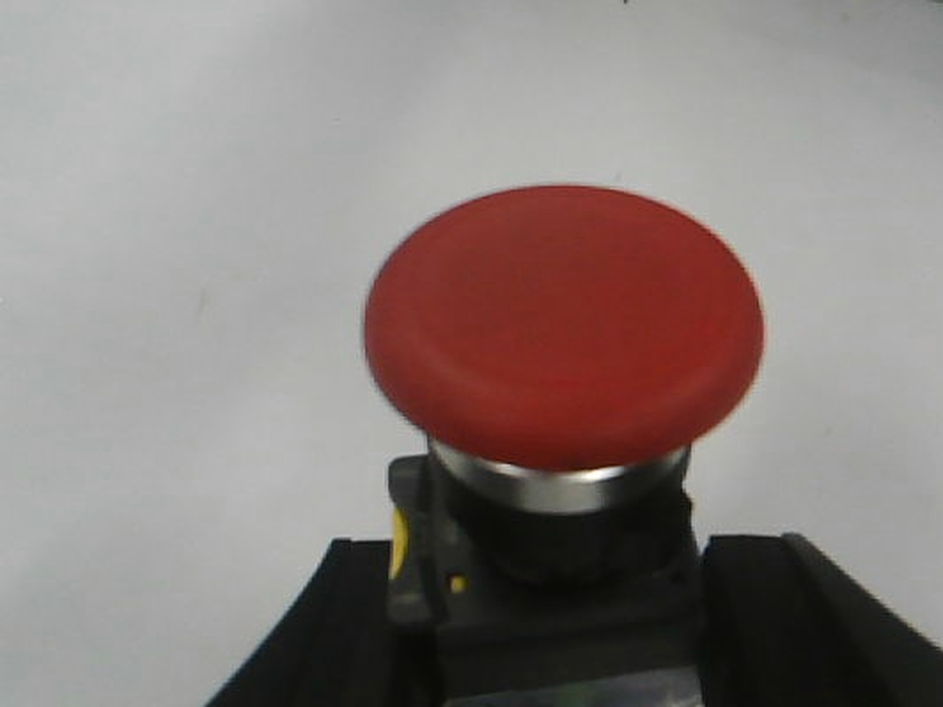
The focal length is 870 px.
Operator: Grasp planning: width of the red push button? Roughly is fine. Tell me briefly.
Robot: 4 cm or so.
